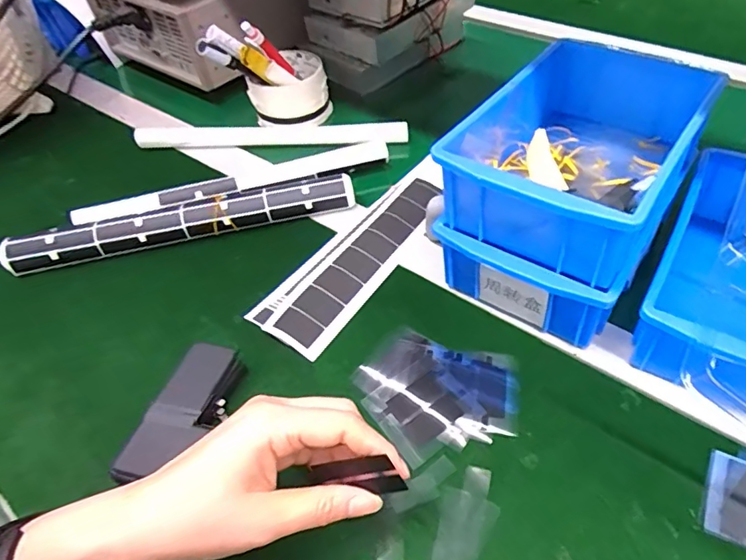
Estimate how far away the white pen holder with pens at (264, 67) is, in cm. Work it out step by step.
Endpoints: (240, 23), (324, 122)
True size ≈ 14.2 cm
Size in pixels = √((324 − 240)² + (122 − 23)²) = 130 px
Focal length ≈ 510 px
Depth = focal length × true size ÷ size in pixels = 510 × 14.2 ÷ 130 = 55.7 cm
